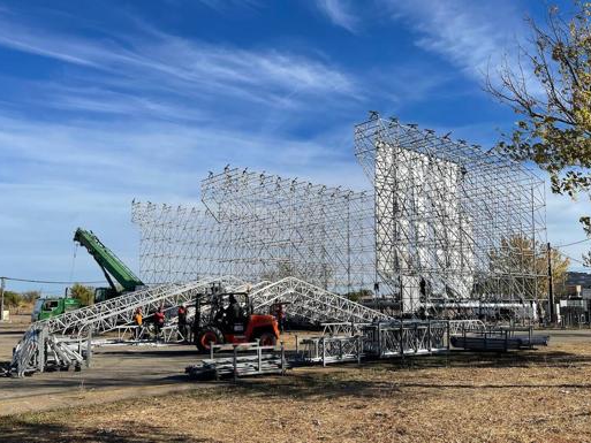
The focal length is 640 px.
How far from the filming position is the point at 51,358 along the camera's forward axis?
15571 mm

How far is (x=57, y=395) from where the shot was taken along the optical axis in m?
11.4

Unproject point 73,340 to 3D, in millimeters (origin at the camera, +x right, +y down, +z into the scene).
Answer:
(-6068, 3239, 17405)

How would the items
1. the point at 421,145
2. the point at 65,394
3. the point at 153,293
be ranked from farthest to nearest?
the point at 421,145 > the point at 153,293 > the point at 65,394

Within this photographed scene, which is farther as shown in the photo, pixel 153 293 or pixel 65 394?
pixel 153 293

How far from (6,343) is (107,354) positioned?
7299 mm

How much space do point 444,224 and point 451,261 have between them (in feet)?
9.39

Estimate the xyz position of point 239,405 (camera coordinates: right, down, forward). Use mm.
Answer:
(-895, 2921, 10169)

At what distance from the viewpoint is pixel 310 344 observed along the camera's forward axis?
1626 centimetres

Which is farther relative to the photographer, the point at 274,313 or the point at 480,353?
the point at 274,313

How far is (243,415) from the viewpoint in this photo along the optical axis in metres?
9.20

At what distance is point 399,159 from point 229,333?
20.8m

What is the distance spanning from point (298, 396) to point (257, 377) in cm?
290

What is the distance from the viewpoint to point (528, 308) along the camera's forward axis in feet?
126

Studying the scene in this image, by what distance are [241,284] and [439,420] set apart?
76.9 ft

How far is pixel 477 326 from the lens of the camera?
3029 cm

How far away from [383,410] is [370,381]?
3574 millimetres

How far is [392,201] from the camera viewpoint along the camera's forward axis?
37.3m

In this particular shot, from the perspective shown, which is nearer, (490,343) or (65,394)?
(65,394)

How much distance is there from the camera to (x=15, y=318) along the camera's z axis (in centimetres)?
5422

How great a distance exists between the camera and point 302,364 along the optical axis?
1623 cm

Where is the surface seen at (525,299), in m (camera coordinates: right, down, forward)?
(13.79, 4.69, 38.85)

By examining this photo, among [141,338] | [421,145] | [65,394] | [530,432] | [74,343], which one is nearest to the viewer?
[530,432]
